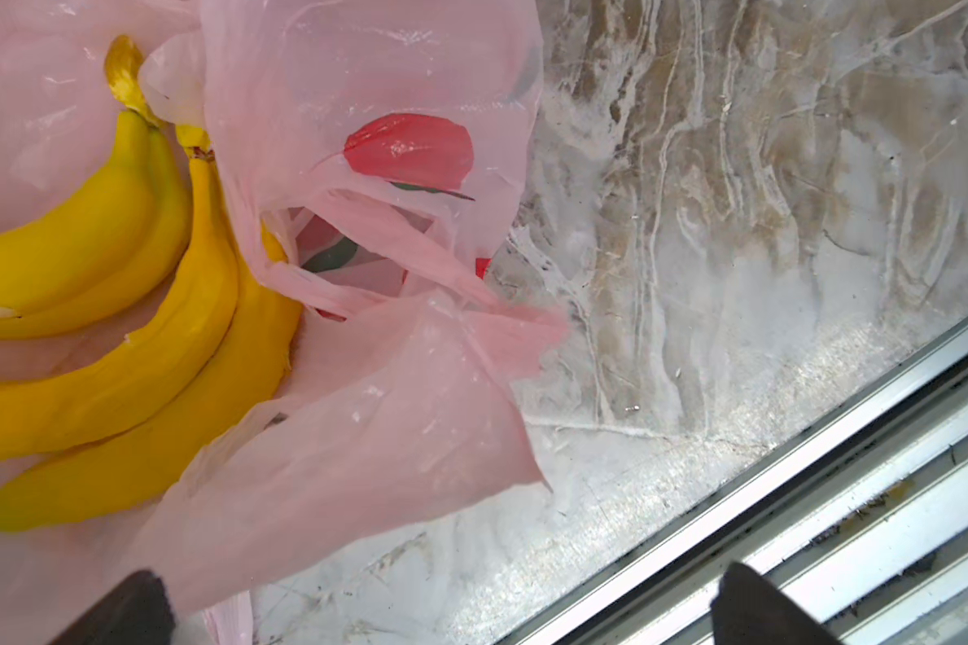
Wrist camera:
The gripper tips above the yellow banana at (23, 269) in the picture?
No.
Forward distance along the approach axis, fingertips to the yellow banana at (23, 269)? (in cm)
The yellow banana at (23, 269) is 14.2 cm ahead.
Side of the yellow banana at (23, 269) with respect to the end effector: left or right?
It's left for the yellow banana at (23, 269).
